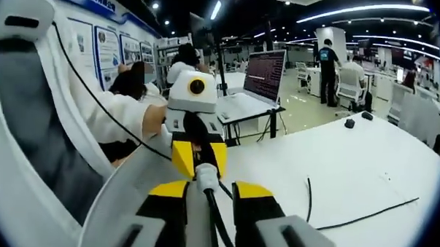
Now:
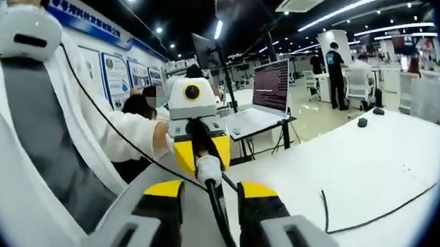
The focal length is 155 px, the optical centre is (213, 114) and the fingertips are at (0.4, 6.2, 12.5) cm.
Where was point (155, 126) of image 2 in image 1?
[146, 109]
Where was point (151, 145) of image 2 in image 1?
[140, 127]
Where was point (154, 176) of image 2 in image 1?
[143, 160]
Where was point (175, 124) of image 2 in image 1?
[172, 115]
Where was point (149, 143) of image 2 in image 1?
[138, 126]
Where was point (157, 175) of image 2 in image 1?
[146, 159]
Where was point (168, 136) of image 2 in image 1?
[166, 129]
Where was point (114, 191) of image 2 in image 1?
[100, 172]
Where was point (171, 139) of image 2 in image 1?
[169, 133]
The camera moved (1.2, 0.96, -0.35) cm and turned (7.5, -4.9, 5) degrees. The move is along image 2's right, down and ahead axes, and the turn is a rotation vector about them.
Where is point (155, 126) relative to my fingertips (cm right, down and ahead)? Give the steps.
In image 1: (146, 109)
Lens distortion: small
Without the rotation = (146, 109) rotated by (-7.5, 4.9, -5) degrees = (162, 134)
Parallax in y = 134 - 126 = 8 px, too small to triangulate
Estimated depth: about 33.1 cm
Right of the camera: about -12.9 cm
Down from the camera: about 2.7 cm
Offset = (right, down, depth) - fingertips = (-12.9, 2.7, 33.1) - (0.4, 6.2, 12.5) = (-13.3, -3.5, 20.6) cm
Would the fingertips close on that exact spot? no
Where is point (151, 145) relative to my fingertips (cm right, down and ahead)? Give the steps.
In image 1: (140, 127)
Lens distortion: small
Without the rotation = (140, 127) rotated by (-7.5, 4.9, -5) degrees = (156, 153)
Parallax in y = 153 - 145 = 8 px, too small to triangulate
Estimated depth: about 31.4 cm
Right of the camera: about -13.5 cm
Down from the camera: about 6.8 cm
Offset = (right, down, depth) - fingertips = (-13.5, 6.8, 31.4) - (0.4, 6.2, 12.5) = (-13.9, 0.6, 18.9) cm
Would the fingertips close on that exact spot? no
